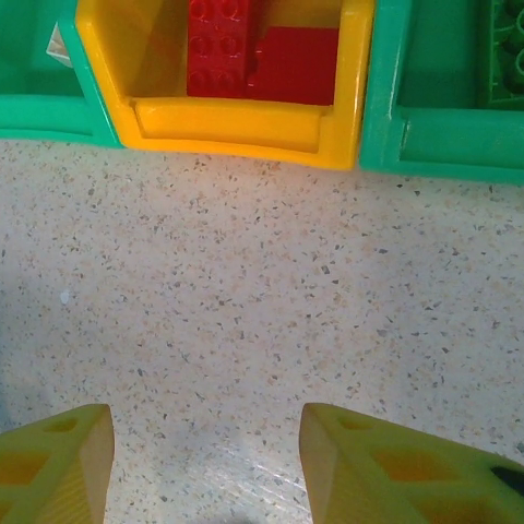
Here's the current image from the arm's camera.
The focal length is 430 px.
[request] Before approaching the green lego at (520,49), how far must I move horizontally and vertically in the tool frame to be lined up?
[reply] 125 mm right, 75 mm up
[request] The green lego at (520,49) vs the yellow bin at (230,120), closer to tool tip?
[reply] yellow bin
